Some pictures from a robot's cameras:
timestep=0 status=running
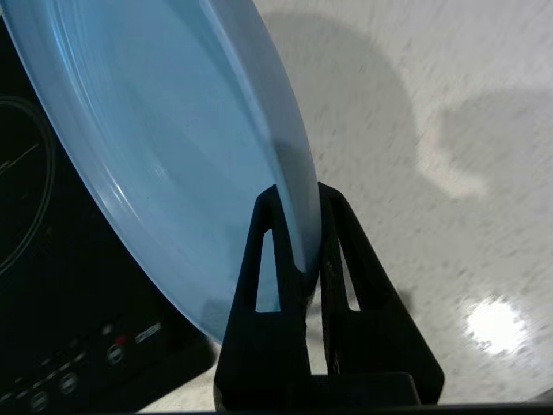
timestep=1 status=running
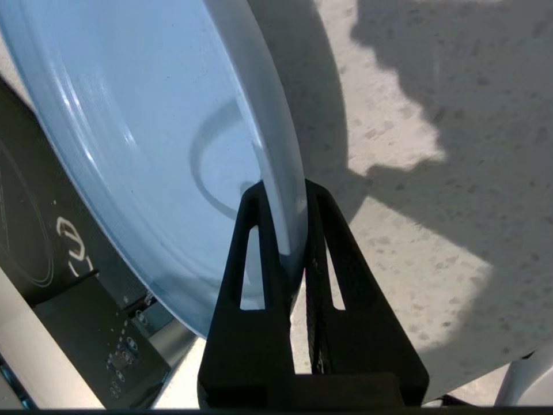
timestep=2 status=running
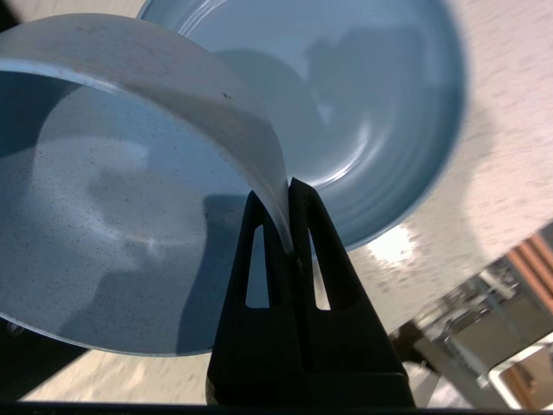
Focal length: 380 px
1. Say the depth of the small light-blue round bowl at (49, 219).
Approximately 6.4 in.
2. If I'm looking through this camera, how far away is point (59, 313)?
6.1 in from the camera.
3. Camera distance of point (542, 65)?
That's 8.5 in.
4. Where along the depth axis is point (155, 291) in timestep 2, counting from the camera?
Estimated at 6.8 in.
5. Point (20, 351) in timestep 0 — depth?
12.6 in or so.
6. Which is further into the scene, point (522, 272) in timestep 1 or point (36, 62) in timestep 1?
My answer is point (36, 62) in timestep 1.
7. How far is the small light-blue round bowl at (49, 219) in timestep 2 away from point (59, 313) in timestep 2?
I get 1.7 in.
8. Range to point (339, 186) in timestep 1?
Approximately 5.6 in.
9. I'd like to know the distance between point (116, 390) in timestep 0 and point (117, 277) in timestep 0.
About 3.3 in apart.
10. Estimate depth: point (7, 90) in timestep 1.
Roughly 11.5 in.
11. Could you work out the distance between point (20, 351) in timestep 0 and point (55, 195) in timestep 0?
roughly 5.4 in
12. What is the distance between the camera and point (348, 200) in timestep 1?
5.7 in or so.
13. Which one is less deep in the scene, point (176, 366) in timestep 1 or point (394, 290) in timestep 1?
Going with point (394, 290) in timestep 1.
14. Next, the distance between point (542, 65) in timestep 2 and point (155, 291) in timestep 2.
About 9.3 in, straight-line.
